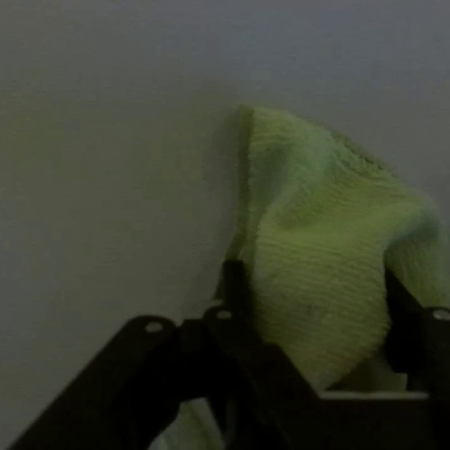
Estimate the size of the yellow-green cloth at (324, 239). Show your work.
Actual size ≈ 8.5 cm
Opposite edges: (240, 123), (388, 327)
Apparent size = sqrt((388 - 240)^2 + (327 - 123)^2) = 252 px
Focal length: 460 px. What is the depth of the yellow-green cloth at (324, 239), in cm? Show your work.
Distance from the camera = focal length * actual size / apparent size = 460 * 8.5 / 252 = 15.5 cm
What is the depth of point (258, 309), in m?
0.148
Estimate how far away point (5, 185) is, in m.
0.166
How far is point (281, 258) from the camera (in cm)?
14.6
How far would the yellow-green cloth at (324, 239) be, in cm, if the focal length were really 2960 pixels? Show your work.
Distance from the camera = focal length * actual size / apparent size = 2960 * 8.5 / 252 = 99.8 cm
